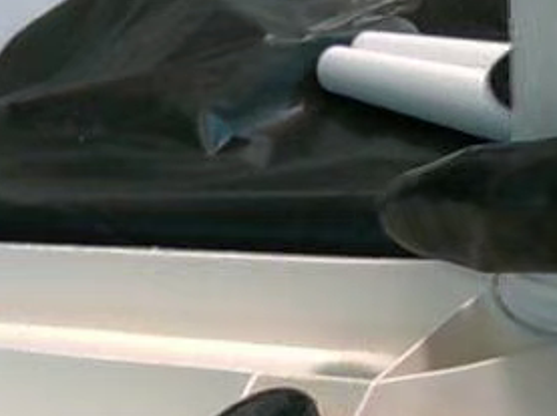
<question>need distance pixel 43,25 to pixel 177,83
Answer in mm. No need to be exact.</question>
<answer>177 mm.</answer>
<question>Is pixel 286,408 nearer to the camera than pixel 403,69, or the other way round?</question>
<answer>Pixel 286,408.</answer>
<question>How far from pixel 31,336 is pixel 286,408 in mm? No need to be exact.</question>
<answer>202 mm.</answer>
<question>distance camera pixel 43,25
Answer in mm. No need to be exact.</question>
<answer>565 mm.</answer>
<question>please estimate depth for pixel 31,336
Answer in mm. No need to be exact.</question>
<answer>275 mm.</answer>
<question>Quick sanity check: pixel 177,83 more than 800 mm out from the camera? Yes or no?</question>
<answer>No.</answer>
